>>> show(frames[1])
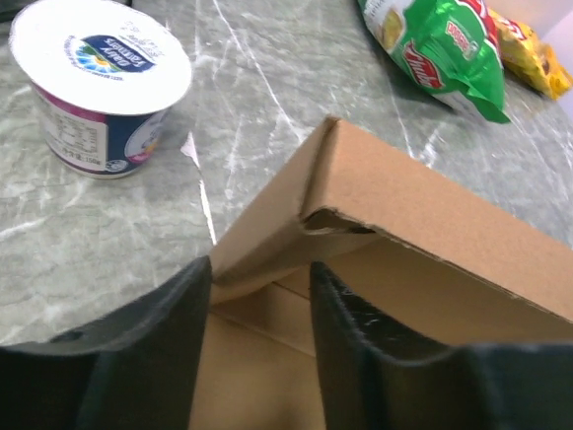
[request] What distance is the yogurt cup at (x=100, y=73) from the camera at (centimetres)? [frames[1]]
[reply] approx. 16.2 cm
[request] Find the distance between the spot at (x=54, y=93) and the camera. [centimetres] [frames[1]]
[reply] approx. 14.7 cm
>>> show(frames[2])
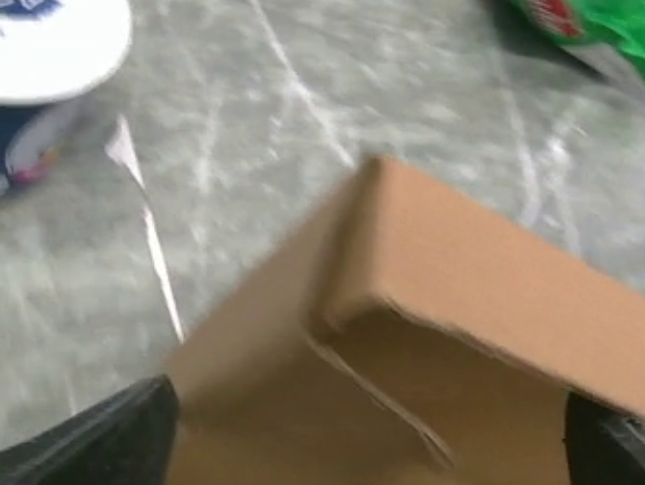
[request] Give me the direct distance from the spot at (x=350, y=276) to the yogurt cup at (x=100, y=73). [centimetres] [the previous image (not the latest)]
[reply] approx. 13.4 cm
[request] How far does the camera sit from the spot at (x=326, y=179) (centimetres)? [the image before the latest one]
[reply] approx. 8.5 cm
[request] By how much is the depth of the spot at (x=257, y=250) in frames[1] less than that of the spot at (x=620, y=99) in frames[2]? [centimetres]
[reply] 35.2 cm
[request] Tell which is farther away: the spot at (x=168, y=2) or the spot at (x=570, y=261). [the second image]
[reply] the spot at (x=168, y=2)
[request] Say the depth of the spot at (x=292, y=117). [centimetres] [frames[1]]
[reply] approx. 30.5 cm
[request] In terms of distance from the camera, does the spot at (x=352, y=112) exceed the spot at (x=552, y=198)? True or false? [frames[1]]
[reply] false
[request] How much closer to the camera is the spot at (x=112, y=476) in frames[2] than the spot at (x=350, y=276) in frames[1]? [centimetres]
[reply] 2.6 cm
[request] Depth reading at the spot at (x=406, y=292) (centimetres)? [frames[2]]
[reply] approx. 10.6 cm
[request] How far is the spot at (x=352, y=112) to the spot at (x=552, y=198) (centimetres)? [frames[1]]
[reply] approx. 26.0 cm
